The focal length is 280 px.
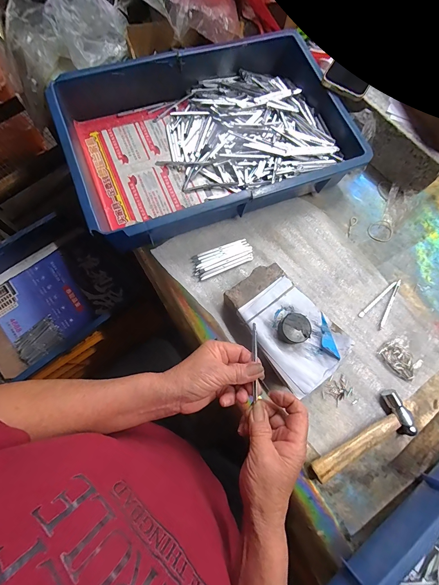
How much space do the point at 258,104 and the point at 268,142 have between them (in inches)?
3.02

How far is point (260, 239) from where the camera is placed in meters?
0.449

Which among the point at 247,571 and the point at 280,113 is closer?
the point at 247,571

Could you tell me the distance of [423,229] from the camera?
47.3cm

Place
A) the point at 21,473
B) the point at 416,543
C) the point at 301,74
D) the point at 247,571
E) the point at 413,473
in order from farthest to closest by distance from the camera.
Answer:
the point at 301,74
the point at 413,473
the point at 416,543
the point at 247,571
the point at 21,473

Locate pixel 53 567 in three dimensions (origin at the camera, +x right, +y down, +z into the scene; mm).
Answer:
(-95, 156, 159)

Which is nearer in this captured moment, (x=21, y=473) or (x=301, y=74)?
(x=21, y=473)

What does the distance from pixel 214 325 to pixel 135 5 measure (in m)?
0.615

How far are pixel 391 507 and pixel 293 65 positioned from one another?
2.246ft

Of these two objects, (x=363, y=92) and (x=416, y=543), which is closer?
(x=416, y=543)

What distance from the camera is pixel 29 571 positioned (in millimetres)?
151

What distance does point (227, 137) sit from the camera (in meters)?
0.459

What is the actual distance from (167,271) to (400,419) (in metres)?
0.382

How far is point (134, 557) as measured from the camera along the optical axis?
7.43 inches

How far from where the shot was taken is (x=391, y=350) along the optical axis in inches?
16.21

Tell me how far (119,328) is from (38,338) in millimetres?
175

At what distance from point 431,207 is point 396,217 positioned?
74mm

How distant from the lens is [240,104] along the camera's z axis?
0.475 m

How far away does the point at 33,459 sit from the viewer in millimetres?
213

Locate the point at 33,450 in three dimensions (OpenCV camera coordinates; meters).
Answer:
(-0.149, 0.126, 0.223)

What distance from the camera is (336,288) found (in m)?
0.437

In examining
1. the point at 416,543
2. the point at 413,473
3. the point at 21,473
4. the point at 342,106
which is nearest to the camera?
the point at 21,473

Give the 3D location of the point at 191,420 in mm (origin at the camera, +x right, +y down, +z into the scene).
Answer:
(-48, 223, 485)
